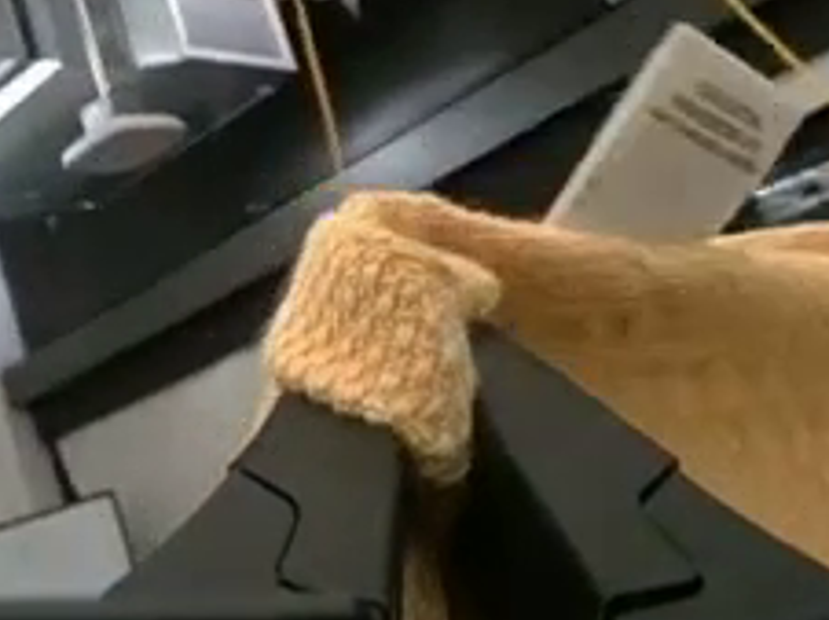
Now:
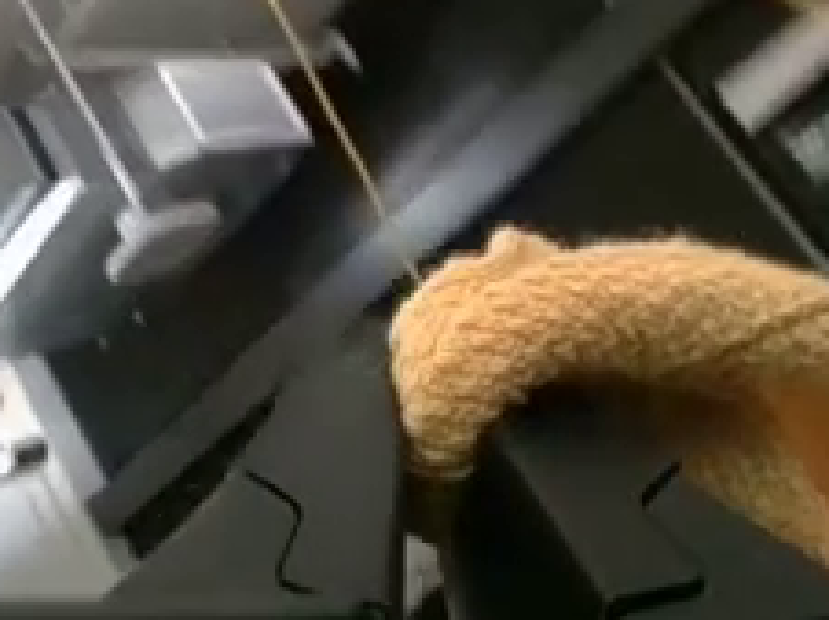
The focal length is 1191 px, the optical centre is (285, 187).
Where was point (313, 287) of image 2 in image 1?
[263, 217]
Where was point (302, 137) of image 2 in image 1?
[286, 68]
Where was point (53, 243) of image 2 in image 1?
[18, 116]
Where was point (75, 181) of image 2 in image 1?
[53, 62]
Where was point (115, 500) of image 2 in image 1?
[29, 375]
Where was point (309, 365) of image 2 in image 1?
[242, 290]
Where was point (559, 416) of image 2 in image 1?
on the gripper
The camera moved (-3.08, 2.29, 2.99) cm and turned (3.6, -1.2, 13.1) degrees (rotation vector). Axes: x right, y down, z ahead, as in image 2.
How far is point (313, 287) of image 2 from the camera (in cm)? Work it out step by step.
Match in image 1: (263, 217)
Lens distortion: small
With the camera's turn undone = (263, 217) rotated by (-3.6, 1.2, -13.1) degrees = (304, 293)
Disparity in x = 304 - 313 = -9 px, too small to triangulate
Depth by eye ≈ 423.2 cm
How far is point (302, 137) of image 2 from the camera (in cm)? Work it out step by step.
Match in image 1: (286, 68)
Lens distortion: small
With the camera's turn undone = (286, 68) rotated by (-3.6, 1.2, -13.1) degrees = (292, 143)
Disparity in x = 292 - 302 = -10 px
Pixels from centre = 292 - 285 = 7 px
Depth = (focal length · move right - pixels from centre · move ahead) / disparity = (1191 · (-3.08) - 7 · 2.99) / (-10) = (-3668.28 - 20.93) / (-10) = -3689.21 / (-10) = 368.9 cm
